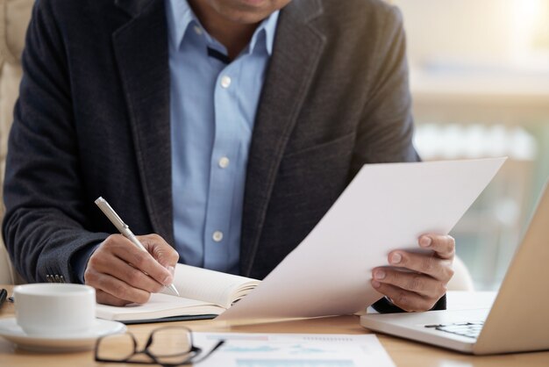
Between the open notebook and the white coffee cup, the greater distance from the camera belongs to the open notebook.
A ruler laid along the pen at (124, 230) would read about 0.15 meters.
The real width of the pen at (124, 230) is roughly 0.01 meters.
